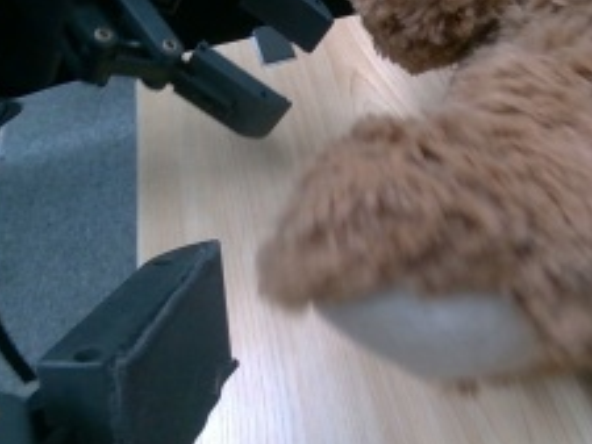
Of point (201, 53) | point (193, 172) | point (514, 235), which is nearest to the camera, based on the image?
point (514, 235)

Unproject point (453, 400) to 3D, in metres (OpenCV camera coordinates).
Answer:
(0.057, 0.064, 0.198)

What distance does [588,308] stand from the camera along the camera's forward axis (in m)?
0.134

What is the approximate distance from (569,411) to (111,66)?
0.653 feet

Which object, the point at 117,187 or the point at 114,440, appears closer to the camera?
the point at 114,440

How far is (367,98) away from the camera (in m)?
0.328

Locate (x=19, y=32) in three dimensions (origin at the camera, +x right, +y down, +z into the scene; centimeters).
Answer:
(-10.4, -7.3, 24.1)

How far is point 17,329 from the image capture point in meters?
1.123

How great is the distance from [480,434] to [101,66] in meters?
0.181

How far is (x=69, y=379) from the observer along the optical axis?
6.8 centimetres

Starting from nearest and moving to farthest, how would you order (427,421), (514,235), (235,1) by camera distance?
1. (514,235)
2. (427,421)
3. (235,1)

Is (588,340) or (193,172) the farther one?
(193,172)

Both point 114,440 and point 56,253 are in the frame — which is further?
point 56,253

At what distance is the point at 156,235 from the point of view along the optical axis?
0.288m

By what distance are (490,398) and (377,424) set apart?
0.041m

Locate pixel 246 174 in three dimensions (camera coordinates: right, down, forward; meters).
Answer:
(-0.024, -0.024, 0.303)

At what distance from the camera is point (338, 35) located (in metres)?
0.379

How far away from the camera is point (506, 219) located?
0.442 ft

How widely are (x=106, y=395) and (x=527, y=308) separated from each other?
10.5 centimetres

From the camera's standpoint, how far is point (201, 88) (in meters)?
0.223

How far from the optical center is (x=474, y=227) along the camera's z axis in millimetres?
135

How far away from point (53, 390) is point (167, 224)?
8.86 inches

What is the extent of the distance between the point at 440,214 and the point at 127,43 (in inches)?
5.27
